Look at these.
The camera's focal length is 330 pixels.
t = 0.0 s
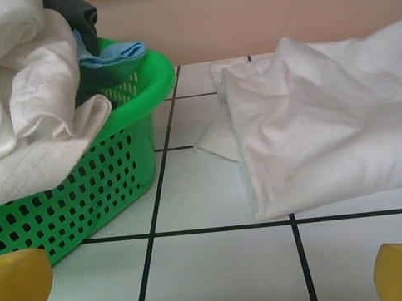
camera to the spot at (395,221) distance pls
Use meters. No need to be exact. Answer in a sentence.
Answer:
From where the picture was taken, the spot at (395,221) is about 0.21 m away.
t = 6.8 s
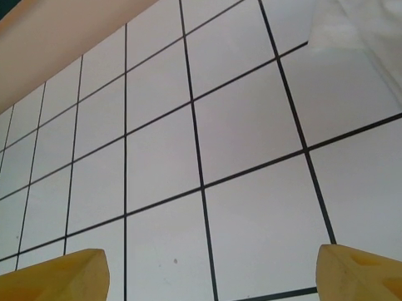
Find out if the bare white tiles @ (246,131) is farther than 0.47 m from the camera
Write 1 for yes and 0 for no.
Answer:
0
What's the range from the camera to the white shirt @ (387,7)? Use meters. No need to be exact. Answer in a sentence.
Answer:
Seen from the camera, the white shirt @ (387,7) lies at a depth of 0.23 m.
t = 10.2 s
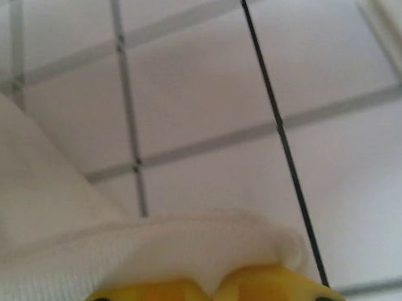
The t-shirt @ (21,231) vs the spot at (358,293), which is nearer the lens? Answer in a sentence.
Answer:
Of the t-shirt @ (21,231) and the spot at (358,293), the lower depth value goes to the spot at (358,293).
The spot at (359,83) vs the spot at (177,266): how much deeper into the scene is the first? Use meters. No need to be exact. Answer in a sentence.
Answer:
Taking the spot at (177,266) as the reference, the spot at (359,83) is farther away by 0.12 m.
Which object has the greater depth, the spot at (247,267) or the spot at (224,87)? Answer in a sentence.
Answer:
Depth comparison of the spot at (247,267) and the spot at (224,87): the farther is the spot at (224,87).
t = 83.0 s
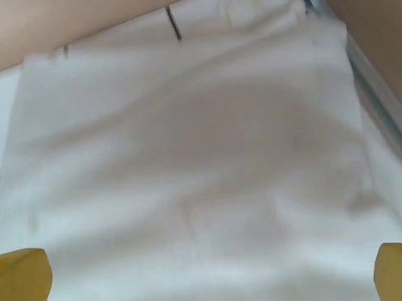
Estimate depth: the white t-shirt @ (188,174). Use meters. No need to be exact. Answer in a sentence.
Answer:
Looking through the camera, the white t-shirt @ (188,174) is about 0.21 m away.
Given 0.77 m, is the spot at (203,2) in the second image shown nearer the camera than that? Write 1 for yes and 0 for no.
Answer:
1
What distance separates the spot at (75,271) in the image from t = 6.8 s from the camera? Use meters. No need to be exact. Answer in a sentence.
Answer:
The estimated depth of the spot at (75,271) in the image from t = 6.8 s from the camera is 0.08 m.
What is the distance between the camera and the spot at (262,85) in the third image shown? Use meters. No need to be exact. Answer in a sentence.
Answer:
From the lens, the spot at (262,85) in the third image shown is about 0.21 m away.
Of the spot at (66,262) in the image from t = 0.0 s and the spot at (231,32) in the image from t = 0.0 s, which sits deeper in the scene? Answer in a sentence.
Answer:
When the spot at (66,262) in the image from t = 0.0 s and the spot at (231,32) in the image from t = 0.0 s are compared by camera distance, the farther is the spot at (231,32) in the image from t = 0.0 s.
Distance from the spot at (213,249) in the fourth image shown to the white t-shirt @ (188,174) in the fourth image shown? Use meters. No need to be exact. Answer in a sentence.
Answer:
Going straight from the white t-shirt @ (188,174) in the fourth image shown to the spot at (213,249) in the fourth image shown covers 0.05 m.
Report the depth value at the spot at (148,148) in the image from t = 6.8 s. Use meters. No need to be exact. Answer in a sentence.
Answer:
The scene depth at the spot at (148,148) in the image from t = 6.8 s is 0.37 m.
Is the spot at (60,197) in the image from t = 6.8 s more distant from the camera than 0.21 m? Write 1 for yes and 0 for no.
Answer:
1
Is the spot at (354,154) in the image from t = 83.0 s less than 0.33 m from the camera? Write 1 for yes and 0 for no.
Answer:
1
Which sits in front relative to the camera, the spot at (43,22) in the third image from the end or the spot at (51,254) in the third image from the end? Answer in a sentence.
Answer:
Of the spot at (43,22) in the third image from the end and the spot at (51,254) in the third image from the end, the shallower in depth is the spot at (51,254) in the third image from the end.
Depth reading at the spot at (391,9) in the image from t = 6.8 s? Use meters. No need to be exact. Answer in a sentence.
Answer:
Relative to the camera, the spot at (391,9) in the image from t = 6.8 s sits at a depth of 0.23 m.
